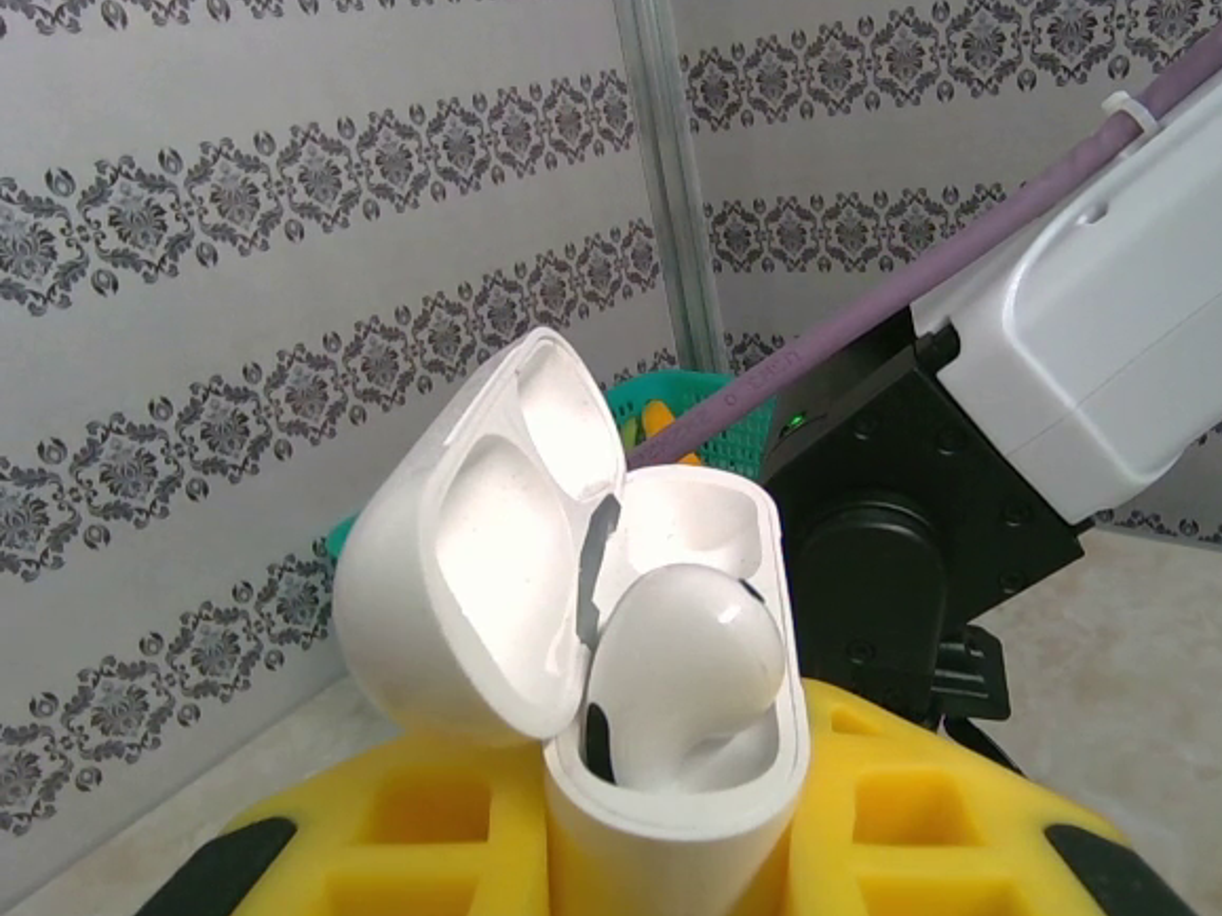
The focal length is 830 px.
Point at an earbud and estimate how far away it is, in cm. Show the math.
Position in the image: (686, 668)
Endpoints: (597, 645), (757, 717)
Size in the image = sqrt((757 - 597)^2 + (717 - 645)^2) = 175 px
Actual size: about 1.4 cm
Depth = focal length * actual size / size in the image = 830 * 1.4 / 175 = 6.6 cm
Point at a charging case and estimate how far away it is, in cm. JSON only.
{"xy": [499, 545], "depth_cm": 7.0}
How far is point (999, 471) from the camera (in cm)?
17.0
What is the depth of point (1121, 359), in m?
0.163
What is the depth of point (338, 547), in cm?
57.3
